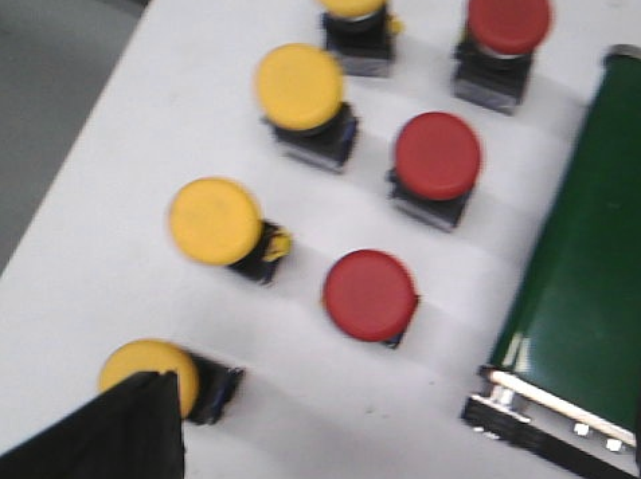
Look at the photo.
Q1. Is the breadth of the yellow button @ (214, 216) smaller than 6 cm? (yes/no)
A1. Yes

